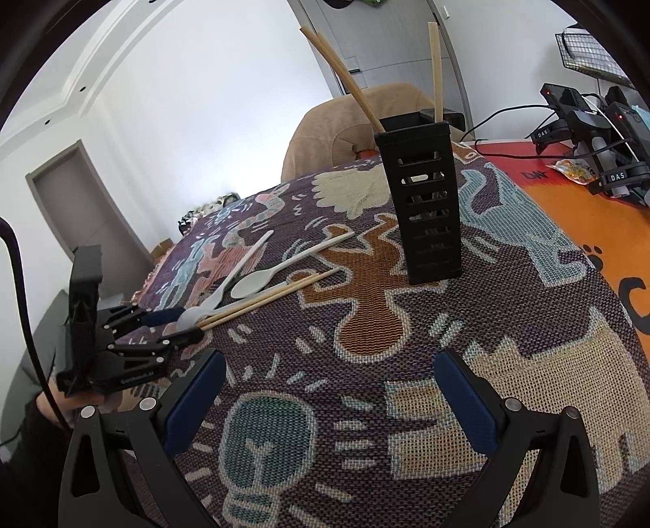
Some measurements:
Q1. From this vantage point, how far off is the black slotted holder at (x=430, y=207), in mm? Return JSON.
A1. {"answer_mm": 152}

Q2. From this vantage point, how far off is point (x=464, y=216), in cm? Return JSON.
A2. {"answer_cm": 23.9}

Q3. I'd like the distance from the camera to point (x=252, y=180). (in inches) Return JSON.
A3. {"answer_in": 73.1}

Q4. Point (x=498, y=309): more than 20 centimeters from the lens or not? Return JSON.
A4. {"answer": false}

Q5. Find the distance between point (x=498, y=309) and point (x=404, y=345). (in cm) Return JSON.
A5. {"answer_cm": 7.5}

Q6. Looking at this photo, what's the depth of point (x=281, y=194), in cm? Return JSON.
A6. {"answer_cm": 51.0}

